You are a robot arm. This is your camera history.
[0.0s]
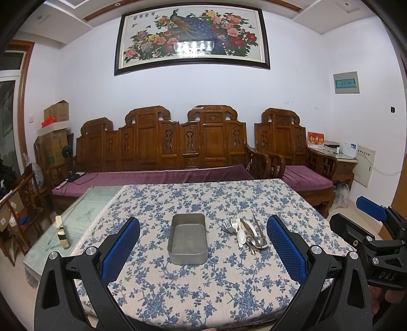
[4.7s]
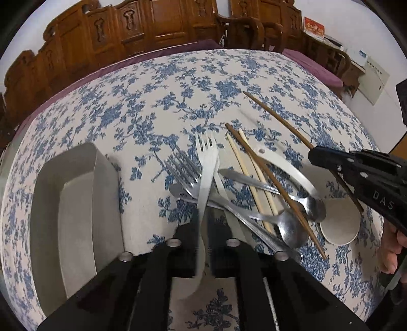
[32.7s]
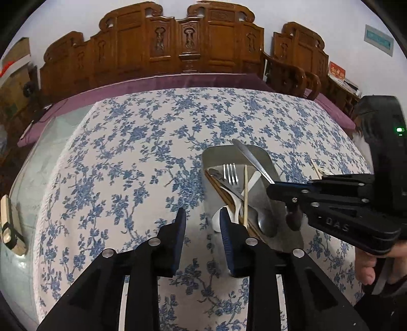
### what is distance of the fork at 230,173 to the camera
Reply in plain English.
Around 29 centimeters.

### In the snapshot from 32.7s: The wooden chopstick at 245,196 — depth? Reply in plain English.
26 centimeters, roughly.

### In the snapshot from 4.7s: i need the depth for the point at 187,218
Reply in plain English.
Roughly 15 centimeters.

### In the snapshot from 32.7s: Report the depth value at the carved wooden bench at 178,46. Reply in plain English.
Depth: 86 centimeters.

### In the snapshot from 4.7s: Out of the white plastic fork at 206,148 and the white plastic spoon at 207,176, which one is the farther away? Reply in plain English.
the white plastic fork

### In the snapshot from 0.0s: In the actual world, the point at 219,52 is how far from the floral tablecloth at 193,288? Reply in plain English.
Straight line: 191 centimeters.

